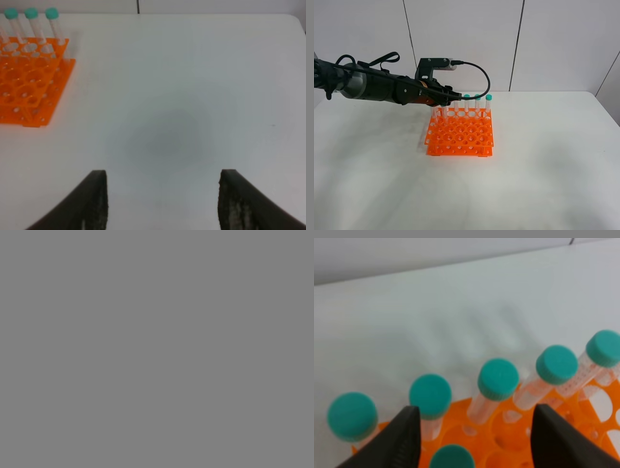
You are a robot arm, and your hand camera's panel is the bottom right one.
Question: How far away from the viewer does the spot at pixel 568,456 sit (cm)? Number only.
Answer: 8.3

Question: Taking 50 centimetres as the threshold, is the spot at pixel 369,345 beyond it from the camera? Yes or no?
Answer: No.

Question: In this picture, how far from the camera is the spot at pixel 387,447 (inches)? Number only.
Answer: 3.5

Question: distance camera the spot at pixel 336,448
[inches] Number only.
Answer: 10.0

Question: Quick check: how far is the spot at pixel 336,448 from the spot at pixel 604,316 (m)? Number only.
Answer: 0.331

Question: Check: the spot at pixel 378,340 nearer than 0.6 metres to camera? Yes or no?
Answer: Yes.

